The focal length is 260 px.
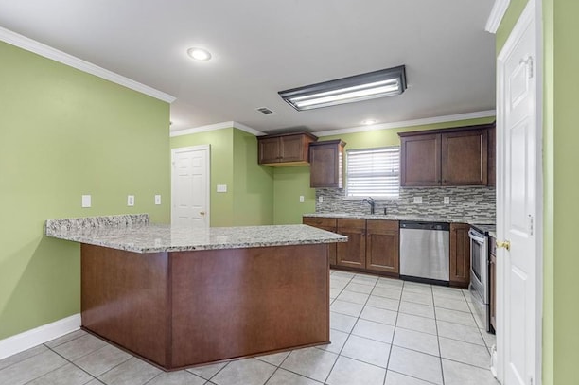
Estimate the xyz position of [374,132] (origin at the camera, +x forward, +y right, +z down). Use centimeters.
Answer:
(444, 143, -101)

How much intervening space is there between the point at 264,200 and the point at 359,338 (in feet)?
10.5

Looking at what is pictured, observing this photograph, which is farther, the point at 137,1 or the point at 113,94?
the point at 113,94

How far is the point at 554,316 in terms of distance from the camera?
103 centimetres

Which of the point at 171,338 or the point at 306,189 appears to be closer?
the point at 171,338

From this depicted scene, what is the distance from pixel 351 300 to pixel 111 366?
2.28 m

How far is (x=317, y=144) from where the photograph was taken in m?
4.58

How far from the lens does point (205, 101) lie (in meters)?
3.33

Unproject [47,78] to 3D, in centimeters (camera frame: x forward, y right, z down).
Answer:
(214, -201, -95)

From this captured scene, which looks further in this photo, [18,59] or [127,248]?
[18,59]

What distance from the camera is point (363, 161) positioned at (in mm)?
4548

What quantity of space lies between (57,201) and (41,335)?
1089 millimetres

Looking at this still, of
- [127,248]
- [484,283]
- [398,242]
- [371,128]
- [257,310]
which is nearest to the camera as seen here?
[127,248]

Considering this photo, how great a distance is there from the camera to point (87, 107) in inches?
94.3

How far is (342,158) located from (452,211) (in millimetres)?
1883

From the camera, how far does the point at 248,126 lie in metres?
4.51

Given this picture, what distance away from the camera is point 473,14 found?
1.77m

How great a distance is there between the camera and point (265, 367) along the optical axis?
178 centimetres

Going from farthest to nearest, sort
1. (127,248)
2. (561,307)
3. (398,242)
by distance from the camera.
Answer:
(398,242) > (127,248) > (561,307)

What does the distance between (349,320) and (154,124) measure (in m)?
2.98

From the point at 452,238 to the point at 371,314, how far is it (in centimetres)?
165

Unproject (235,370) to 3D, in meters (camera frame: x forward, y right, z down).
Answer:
(1.75, -0.37, 1.20)

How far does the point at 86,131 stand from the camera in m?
2.38
